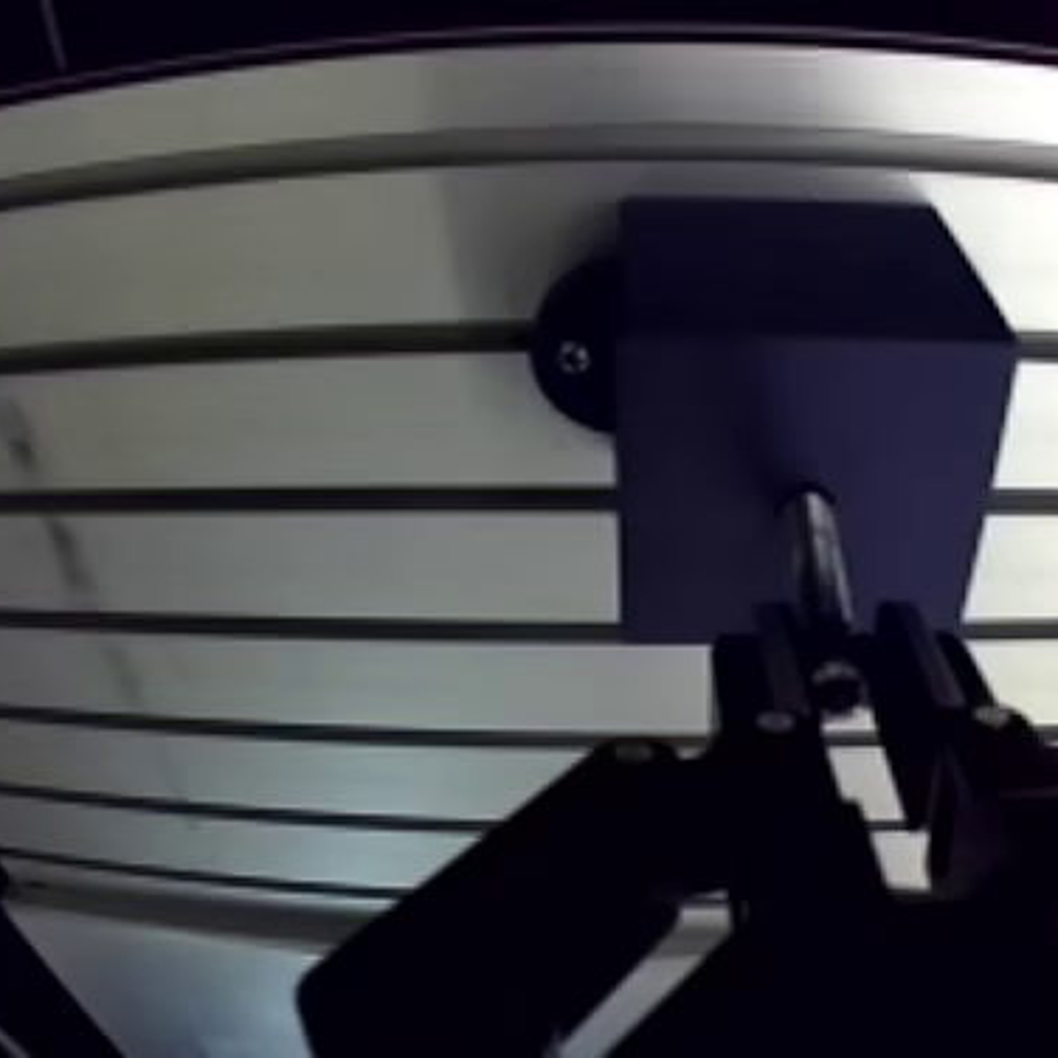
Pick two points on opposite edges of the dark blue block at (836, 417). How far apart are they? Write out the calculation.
Physical size ≈ 7.4 cm
Edge pixels: (614, 421), (1005, 415)
Apparent size = √((1005 - 614)² + (421 - 415)²) = 391 px
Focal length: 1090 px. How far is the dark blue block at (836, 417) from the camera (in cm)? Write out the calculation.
Depth = focal length · physical size / apparent size = 1090 · 7.4 / 391 = 20.6 cm
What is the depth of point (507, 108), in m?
0.229
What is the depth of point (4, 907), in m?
0.440
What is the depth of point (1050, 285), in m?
0.252
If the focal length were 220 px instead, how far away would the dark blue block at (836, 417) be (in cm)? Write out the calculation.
Depth = focal length · physical size / apparent size = 220 · 7.4 / 391 = 4.2 cm
